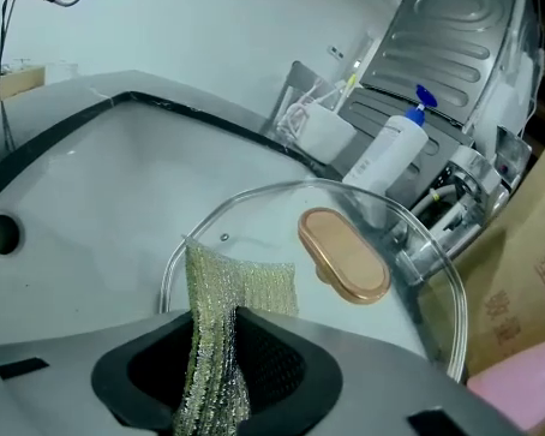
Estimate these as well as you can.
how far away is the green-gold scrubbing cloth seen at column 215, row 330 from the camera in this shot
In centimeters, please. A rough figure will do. 9 centimeters
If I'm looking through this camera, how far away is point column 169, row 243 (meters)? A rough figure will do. 0.18 meters
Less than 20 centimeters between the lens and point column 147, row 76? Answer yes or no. no
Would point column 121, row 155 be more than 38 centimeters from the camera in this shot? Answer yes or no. no
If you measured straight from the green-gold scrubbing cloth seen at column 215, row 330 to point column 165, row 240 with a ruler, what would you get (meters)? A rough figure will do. 0.13 meters
